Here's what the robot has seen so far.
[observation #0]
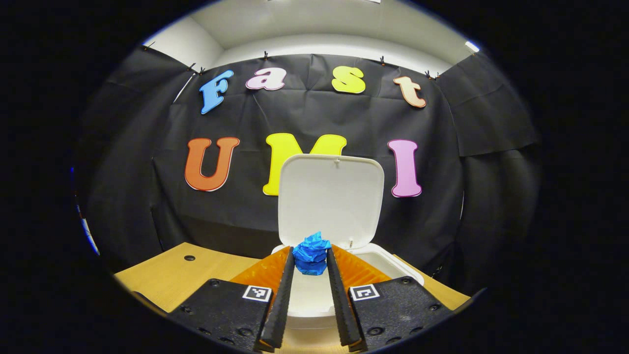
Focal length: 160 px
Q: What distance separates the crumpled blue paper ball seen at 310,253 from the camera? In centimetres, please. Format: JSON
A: {"result_cm": 12.8}
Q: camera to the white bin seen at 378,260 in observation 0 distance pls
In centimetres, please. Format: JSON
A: {"result_cm": 22.3}
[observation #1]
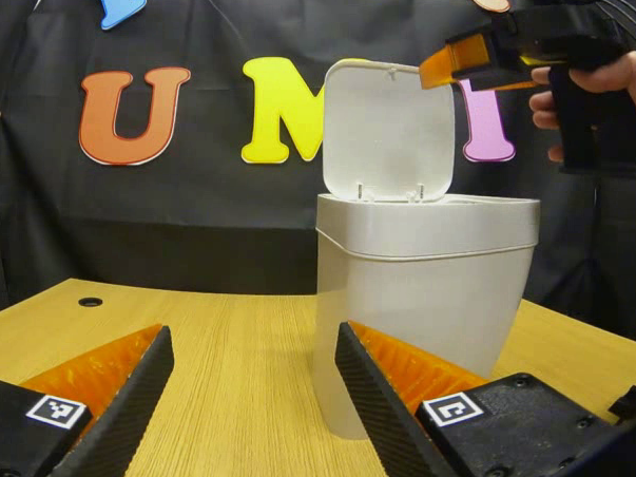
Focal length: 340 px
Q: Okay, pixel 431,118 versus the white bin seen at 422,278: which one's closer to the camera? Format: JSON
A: {"result": "white bin seen at 422,278"}
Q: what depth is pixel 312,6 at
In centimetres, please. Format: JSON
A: {"result_cm": 68.2}
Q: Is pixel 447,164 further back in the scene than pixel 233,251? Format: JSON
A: {"result": false}
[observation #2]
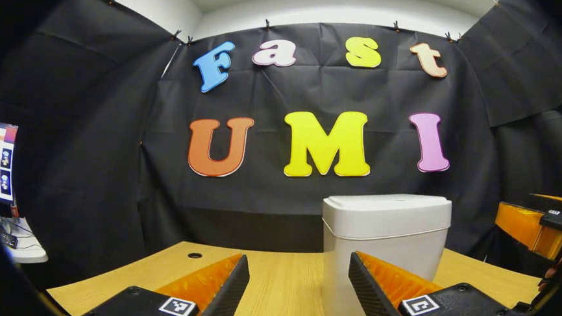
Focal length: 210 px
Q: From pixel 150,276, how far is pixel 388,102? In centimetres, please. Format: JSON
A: {"result_cm": 112.4}
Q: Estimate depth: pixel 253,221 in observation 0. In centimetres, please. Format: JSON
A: {"result_cm": 58.6}
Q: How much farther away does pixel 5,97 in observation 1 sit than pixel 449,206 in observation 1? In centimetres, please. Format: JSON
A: {"result_cm": 30.7}
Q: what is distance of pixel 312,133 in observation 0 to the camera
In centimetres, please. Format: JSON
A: {"result_cm": 64.1}
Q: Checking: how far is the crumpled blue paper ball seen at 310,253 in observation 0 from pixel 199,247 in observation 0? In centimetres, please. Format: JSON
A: {"result_cm": 77.3}
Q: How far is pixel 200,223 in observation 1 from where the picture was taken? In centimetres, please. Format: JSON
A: {"result_cm": 71.6}
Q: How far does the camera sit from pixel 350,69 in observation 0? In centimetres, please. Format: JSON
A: {"result_cm": 66.5}
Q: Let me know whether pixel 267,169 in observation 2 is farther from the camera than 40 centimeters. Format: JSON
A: {"result": true}
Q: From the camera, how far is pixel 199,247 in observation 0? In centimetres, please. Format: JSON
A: {"result_cm": 56.4}
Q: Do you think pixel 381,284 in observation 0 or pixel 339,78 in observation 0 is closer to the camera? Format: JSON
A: {"result": "pixel 381,284 in observation 0"}
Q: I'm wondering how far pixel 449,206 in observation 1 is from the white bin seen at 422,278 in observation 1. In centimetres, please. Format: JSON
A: {"result_cm": 6.1}
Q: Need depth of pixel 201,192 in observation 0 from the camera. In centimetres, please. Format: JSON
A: {"result_cm": 57.4}
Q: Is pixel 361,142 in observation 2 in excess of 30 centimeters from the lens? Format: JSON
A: {"result": true}
